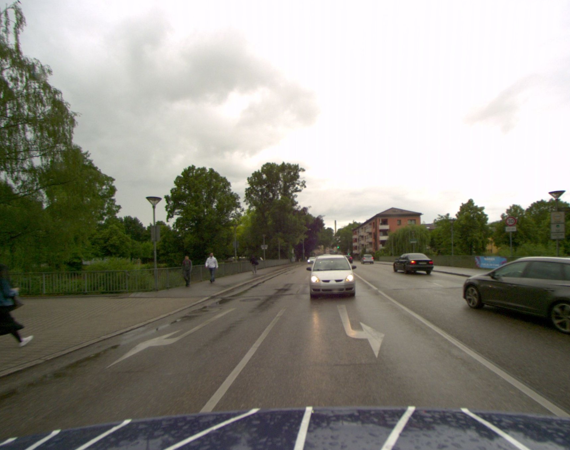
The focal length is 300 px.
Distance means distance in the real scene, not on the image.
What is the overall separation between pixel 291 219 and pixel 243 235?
20878 mm

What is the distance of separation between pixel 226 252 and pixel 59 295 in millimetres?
52564

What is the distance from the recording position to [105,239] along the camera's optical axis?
64.9 metres

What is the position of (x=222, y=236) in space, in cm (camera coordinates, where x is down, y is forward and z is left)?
(234, 5873, 1167)

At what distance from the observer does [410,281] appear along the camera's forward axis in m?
15.6

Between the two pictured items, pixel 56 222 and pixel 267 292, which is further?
pixel 56 222

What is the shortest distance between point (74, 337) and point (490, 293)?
966 cm

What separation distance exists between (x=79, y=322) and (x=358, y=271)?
19.3 metres

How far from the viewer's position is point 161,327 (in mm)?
7891

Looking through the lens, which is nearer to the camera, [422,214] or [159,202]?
[159,202]

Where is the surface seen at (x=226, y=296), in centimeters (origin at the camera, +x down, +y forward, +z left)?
(319, 1332, 253)

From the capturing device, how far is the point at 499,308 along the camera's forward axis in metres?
6.54

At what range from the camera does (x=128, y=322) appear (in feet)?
27.7

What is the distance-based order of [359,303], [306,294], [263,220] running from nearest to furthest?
[359,303], [306,294], [263,220]

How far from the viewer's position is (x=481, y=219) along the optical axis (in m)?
64.5

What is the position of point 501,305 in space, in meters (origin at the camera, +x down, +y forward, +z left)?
(1.86, 6.50, -5.06)

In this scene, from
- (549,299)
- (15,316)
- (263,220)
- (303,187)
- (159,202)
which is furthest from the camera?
(303,187)

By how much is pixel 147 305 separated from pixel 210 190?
52.9 metres

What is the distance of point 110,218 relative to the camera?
7876 cm

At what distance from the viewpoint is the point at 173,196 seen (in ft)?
212

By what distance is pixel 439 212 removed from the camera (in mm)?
63814

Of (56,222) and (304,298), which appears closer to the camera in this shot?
(304,298)

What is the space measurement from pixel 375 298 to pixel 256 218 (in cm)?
6225
